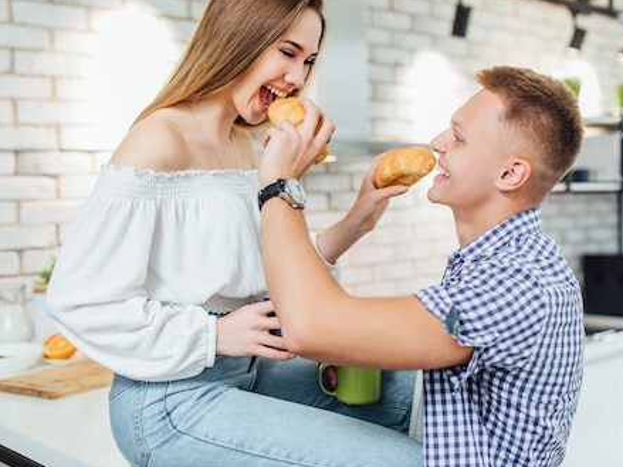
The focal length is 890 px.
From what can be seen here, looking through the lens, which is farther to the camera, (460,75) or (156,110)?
(460,75)

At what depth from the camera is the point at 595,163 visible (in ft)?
15.0

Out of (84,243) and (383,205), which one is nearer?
(84,243)

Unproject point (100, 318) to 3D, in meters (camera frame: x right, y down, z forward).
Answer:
(-0.33, 0.13, 1.42)

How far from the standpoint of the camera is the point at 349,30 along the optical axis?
3260 millimetres

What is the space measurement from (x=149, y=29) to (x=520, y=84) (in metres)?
1.92

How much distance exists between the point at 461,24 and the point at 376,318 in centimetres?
287

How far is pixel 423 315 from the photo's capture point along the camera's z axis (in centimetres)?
135

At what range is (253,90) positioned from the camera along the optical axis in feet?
5.33

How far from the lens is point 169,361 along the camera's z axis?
1442mm

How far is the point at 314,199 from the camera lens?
3.60m

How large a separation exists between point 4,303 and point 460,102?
2.34 m

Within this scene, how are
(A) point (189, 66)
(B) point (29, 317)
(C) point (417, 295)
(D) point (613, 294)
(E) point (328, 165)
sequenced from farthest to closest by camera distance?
(D) point (613, 294)
(E) point (328, 165)
(B) point (29, 317)
(A) point (189, 66)
(C) point (417, 295)

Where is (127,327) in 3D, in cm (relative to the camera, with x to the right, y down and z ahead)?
(-29, 15, 142)

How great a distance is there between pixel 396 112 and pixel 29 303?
183cm

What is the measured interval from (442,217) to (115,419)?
2798mm

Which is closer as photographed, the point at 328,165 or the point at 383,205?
the point at 383,205

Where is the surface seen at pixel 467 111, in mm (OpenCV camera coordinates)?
(271, -212, 1541)

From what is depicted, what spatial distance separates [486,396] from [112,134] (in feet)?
6.40

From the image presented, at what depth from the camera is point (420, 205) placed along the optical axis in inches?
159

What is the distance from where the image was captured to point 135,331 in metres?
1.42

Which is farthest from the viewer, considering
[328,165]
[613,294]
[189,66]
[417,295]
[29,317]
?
[613,294]

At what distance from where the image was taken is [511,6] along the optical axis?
14.6 feet
